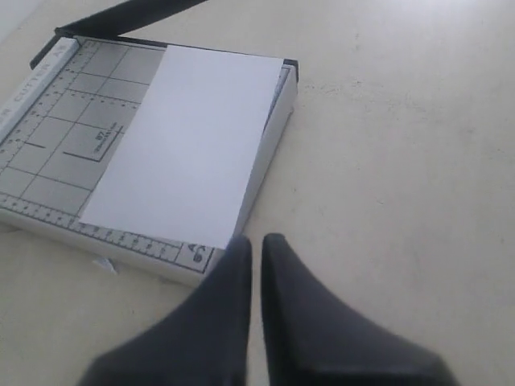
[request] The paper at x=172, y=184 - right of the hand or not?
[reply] No.
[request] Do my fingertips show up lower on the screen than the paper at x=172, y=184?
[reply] Yes.
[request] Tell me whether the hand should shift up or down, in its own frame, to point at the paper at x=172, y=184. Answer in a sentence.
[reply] In the gripper frame, the vertical direction toward the paper at x=172, y=184 is down.
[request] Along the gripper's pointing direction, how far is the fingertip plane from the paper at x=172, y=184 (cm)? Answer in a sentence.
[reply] Along where the gripper points, the separation between its tips and the paper at x=172, y=184 is 15.0 cm.
